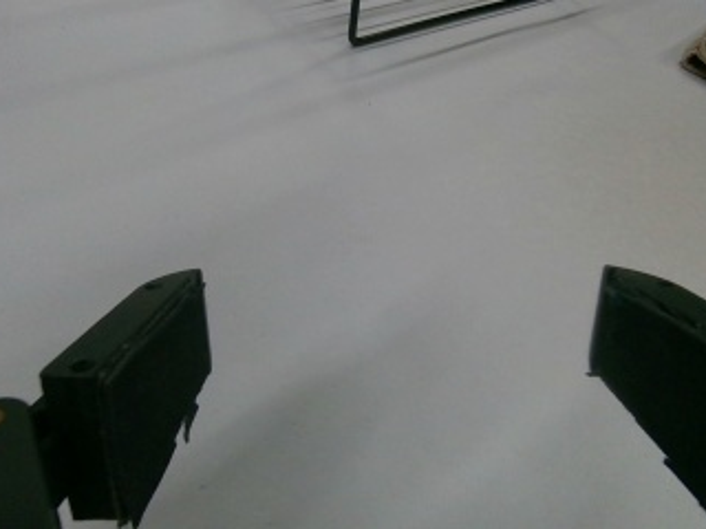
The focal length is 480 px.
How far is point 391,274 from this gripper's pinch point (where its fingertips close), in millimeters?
60

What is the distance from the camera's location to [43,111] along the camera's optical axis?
0.203 meters

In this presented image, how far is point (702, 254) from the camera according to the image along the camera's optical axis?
0.198 metres

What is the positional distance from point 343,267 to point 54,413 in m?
0.117

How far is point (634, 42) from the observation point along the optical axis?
0.310m

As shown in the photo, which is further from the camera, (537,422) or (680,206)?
(680,206)

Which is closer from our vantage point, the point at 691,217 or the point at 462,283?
the point at 462,283

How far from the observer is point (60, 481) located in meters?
0.063

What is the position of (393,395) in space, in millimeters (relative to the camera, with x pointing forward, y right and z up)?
(145, 12, -40)

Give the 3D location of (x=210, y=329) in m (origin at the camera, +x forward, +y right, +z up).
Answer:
(0.151, -0.045, -0.021)

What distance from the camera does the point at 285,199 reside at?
0.189m

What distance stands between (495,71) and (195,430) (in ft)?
0.782

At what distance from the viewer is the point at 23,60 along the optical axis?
0.729ft

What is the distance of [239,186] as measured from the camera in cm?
19.0

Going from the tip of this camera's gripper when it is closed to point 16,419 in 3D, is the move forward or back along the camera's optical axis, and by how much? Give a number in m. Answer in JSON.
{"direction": "back", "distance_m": 0.053}

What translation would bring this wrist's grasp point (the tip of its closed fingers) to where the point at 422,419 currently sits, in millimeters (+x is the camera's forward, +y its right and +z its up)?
(28, 11, -38)

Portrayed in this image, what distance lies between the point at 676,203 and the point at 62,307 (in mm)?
250

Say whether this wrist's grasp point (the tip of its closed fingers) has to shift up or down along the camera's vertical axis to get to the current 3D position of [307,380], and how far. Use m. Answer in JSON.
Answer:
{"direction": "down", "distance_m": 0.027}

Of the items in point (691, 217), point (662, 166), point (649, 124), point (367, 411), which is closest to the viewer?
point (367, 411)

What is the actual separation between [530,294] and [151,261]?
0.443 ft

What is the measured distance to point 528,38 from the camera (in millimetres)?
295

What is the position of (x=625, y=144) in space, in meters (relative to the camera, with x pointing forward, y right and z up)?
(0.239, 0.137, 0.060)

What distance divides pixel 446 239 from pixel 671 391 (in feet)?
0.377

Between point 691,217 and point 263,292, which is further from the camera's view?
point 691,217

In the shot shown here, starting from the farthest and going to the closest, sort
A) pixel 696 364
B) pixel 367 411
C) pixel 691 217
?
1. pixel 691 217
2. pixel 367 411
3. pixel 696 364

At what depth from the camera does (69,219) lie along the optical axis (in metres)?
0.170

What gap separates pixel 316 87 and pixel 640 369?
20.0 centimetres
